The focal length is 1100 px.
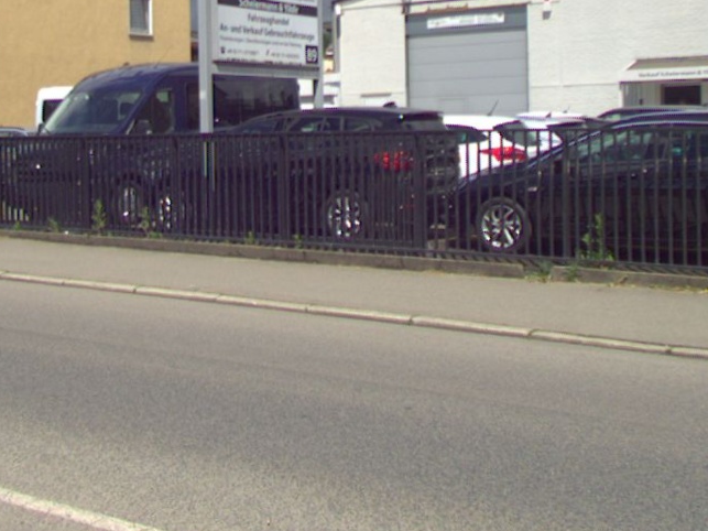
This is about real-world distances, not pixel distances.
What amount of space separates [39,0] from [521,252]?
26.2 meters

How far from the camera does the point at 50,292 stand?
35.3ft

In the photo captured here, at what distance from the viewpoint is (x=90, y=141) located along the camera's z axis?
13.9m

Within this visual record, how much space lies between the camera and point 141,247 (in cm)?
1326

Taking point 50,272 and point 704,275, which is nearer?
point 704,275

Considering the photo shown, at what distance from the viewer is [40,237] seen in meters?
14.2

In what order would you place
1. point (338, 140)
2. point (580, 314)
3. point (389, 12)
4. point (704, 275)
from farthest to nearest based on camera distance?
point (389, 12), point (338, 140), point (704, 275), point (580, 314)

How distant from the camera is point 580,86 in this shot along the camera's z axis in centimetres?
3179

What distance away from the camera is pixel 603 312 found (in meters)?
9.22

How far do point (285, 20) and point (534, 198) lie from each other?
15.4 ft

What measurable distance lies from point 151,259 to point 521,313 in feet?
16.3

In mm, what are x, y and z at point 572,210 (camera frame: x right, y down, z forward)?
(2018, -525, 10783)

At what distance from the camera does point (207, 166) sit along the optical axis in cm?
1347

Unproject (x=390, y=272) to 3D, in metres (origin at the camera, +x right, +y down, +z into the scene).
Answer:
(0.35, 0.06, 11.41)

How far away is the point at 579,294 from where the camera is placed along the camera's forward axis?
10003 mm

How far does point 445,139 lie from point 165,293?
10.7 feet

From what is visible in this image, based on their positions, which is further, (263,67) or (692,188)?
(263,67)

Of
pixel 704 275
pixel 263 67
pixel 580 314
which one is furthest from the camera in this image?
pixel 263 67

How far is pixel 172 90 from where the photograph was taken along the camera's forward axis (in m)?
16.5

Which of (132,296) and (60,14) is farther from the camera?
(60,14)

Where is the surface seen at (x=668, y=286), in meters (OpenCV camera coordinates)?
(2.72, 0.15, 10.23)

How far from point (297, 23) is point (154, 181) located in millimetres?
3287

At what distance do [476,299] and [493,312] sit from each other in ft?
1.52
